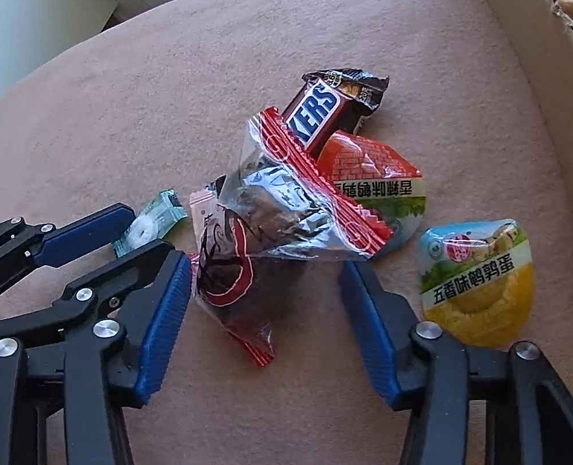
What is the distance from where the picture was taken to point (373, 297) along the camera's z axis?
95 mm

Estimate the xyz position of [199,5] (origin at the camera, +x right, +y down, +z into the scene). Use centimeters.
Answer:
(-6.9, -18.0, 23.5)

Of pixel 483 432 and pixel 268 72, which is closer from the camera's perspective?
pixel 483 432

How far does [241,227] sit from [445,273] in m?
0.066

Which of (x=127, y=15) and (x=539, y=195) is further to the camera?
(x=127, y=15)

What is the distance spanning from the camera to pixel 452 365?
6.9 centimetres

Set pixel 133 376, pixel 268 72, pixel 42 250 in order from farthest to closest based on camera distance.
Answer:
pixel 268 72
pixel 42 250
pixel 133 376

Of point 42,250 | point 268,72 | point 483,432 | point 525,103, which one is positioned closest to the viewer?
point 483,432

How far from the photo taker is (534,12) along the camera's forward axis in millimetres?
76

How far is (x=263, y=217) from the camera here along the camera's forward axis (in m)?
0.103

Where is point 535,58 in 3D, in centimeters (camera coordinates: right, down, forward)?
(9.6, -5.9, 9.7)

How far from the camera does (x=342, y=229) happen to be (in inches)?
3.81

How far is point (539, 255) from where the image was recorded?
0.102m

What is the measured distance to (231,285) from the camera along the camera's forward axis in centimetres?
10.8

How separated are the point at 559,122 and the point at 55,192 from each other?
0.974 ft

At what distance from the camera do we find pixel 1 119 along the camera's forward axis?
13.51 inches

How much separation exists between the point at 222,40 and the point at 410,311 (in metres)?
0.201

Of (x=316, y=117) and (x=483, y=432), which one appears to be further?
(x=316, y=117)

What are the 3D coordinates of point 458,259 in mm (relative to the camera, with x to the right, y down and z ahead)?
(53, 10, 100)

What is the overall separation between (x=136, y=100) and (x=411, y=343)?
226mm

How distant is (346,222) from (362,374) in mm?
55

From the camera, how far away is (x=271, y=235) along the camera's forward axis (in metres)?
0.101

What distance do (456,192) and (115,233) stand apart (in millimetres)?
161
